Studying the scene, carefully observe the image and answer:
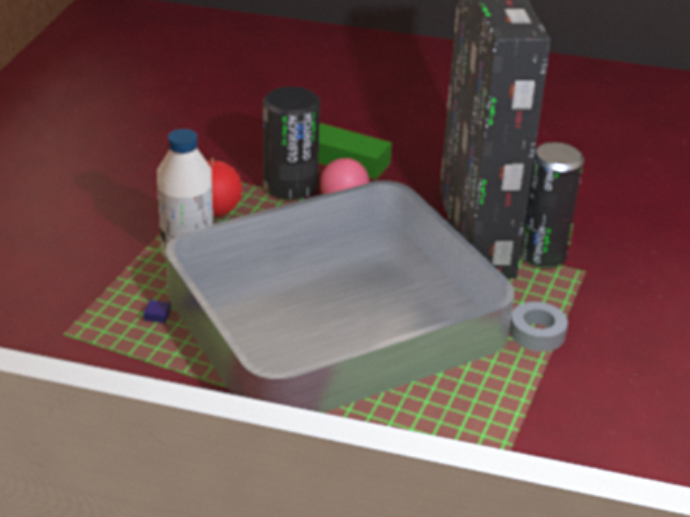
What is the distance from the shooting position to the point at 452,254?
4.312 feet

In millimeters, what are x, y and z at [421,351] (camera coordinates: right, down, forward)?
(73, 88, 1180)

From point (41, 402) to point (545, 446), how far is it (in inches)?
20.17

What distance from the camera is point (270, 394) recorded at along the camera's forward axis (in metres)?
1.121

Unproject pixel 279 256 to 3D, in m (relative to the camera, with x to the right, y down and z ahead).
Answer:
(-0.072, -0.003, 1.352)

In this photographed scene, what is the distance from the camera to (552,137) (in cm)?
159.1

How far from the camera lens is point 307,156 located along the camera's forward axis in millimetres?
1415

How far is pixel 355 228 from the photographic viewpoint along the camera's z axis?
139.8 centimetres

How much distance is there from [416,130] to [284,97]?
25.5cm

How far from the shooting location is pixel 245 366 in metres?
1.121

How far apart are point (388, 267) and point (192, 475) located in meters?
0.569

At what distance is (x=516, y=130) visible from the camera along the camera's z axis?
1226 millimetres

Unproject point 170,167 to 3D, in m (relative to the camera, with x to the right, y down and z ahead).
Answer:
(-0.184, -0.096, 1.279)

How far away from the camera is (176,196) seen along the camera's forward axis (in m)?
1.287

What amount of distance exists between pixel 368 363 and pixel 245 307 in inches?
7.18

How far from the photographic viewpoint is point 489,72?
119.4 centimetres
